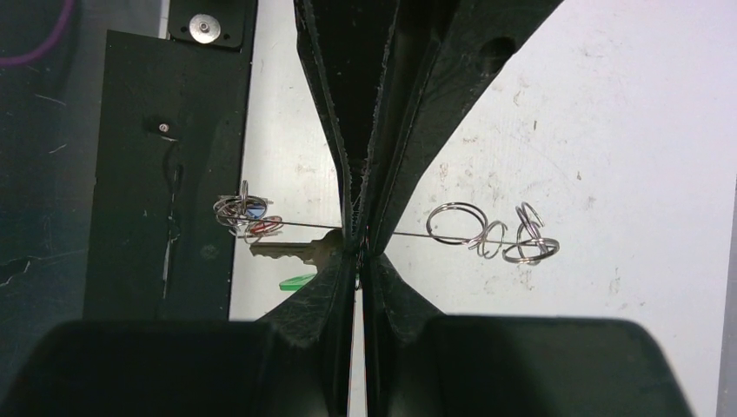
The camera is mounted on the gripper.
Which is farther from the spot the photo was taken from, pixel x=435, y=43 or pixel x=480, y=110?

pixel x=480, y=110

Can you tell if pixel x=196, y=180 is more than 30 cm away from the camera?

yes

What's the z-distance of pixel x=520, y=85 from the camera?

46.9 cm

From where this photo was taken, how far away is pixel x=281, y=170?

40.1 cm

